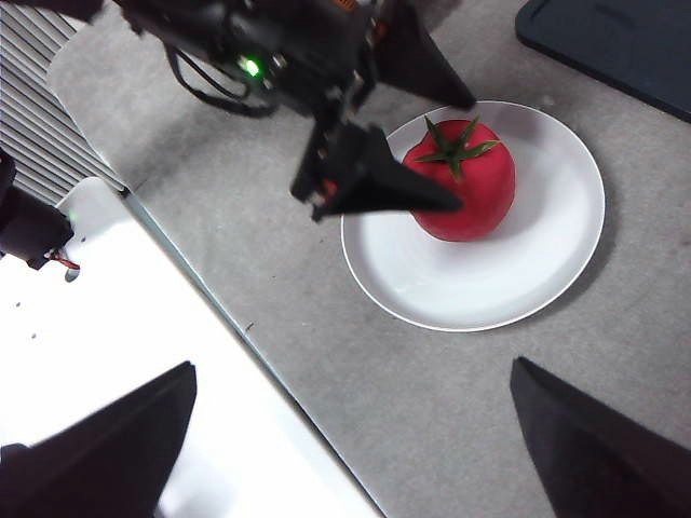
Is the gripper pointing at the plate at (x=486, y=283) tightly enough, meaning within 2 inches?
No.
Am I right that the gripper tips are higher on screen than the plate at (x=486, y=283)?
No.
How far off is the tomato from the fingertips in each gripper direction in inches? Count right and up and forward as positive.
2.7, 0.8, 8.3
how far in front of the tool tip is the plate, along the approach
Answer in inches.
8.2
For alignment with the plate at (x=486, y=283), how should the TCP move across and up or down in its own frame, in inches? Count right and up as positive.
3.6, -2.7
